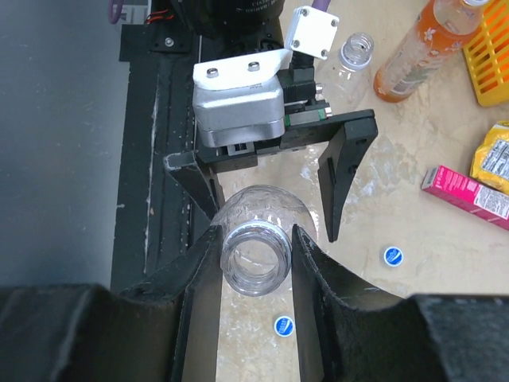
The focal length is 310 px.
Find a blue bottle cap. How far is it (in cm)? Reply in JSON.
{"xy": [283, 325], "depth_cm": 45.3}
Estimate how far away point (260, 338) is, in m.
0.460
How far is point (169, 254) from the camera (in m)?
0.470
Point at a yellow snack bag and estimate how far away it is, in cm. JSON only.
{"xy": [490, 163], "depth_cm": 46.8}
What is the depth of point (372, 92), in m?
0.508
